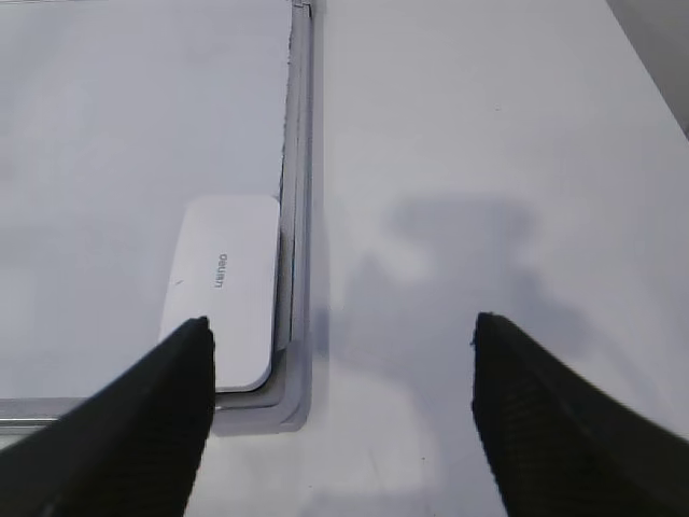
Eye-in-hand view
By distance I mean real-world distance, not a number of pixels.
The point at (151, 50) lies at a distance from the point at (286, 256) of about 0.282 metres.
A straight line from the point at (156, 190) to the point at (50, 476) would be 0.355 metres long.
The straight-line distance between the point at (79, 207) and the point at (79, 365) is 0.128 metres.
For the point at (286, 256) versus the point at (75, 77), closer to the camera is the point at (286, 256).
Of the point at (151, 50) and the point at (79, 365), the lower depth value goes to the point at (79, 365).
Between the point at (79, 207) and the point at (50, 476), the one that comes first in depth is the point at (50, 476).
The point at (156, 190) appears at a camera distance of 0.396 metres.
